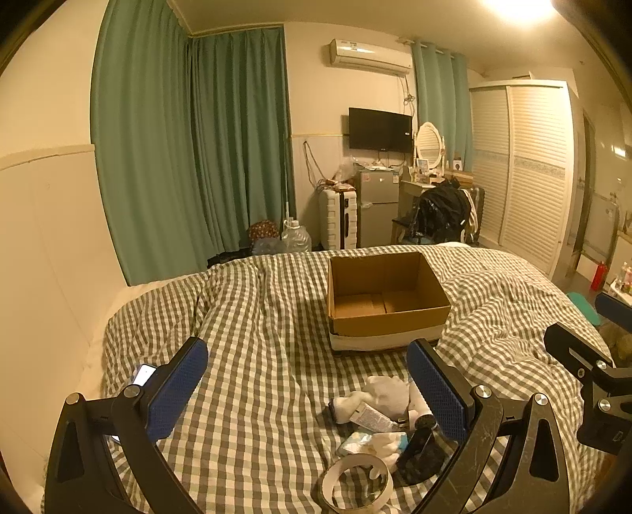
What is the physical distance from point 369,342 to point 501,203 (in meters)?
2.874

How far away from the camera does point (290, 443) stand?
0.856ft

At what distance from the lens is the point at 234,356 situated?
35.1cm

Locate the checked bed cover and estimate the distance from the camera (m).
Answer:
(253, 356), 0.375 m

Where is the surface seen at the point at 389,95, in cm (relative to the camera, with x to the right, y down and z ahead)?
(89.5, -188.3, 201.7)

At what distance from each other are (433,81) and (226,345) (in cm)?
321.0

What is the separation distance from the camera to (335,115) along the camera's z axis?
6.796ft

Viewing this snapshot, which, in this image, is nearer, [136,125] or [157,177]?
[136,125]

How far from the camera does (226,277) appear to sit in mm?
559

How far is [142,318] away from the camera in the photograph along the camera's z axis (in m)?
0.463

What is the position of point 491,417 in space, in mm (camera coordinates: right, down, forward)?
(59, 47, 49)

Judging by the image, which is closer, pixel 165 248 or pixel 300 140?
pixel 165 248

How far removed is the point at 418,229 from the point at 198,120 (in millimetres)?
2154

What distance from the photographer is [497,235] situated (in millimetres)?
2231

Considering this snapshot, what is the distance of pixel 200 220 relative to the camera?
84.76 inches

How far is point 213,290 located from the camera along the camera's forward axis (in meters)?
0.526

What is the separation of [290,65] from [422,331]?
2.592 meters

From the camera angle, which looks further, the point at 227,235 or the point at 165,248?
the point at 227,235
